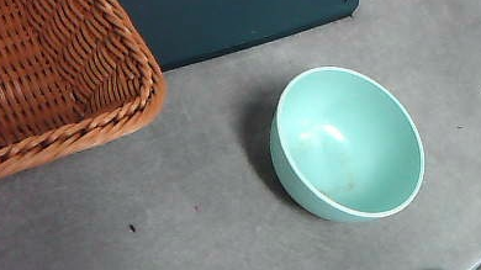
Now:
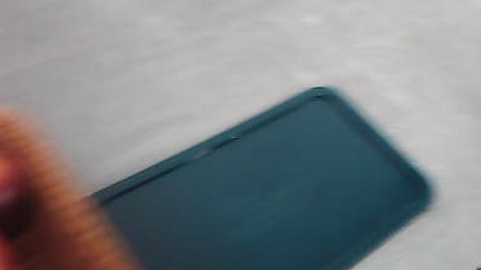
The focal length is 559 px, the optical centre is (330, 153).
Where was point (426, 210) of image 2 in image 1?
[349, 14]
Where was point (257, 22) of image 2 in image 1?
out of view
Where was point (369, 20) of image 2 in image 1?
out of view
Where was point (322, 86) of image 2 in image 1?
out of view
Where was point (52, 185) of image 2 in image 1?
out of view
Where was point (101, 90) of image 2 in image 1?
out of view
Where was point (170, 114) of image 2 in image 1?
out of view
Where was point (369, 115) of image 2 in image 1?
out of view
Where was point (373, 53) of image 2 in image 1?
out of view
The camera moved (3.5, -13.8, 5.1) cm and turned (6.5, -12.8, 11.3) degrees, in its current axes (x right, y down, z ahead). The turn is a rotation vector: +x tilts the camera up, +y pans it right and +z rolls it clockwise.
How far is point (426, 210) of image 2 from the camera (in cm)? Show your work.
Match in image 1: (349, 14)
Lens distortion: small
With the camera's turn undone = (349, 14) rotated by (-6.5, 12.8, -11.3) degrees = (453, 63)
Shift in y = 63 - 210 = -147 px
Pixels from centre = 63 - 153 = -90 px
Depth = (focal length * move down - pixels from centre * move ahead) / shift = (559 * (-13.8) - (-90) * 5.1) / (-147) = (-7714.2 - (-459)) / (-147) = -7255.2 / (-147) = 49.4 cm
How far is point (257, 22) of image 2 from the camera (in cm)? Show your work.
Match in image 1: out of view, so can't triangulate
Estimated depth ≈ 60.1 cm
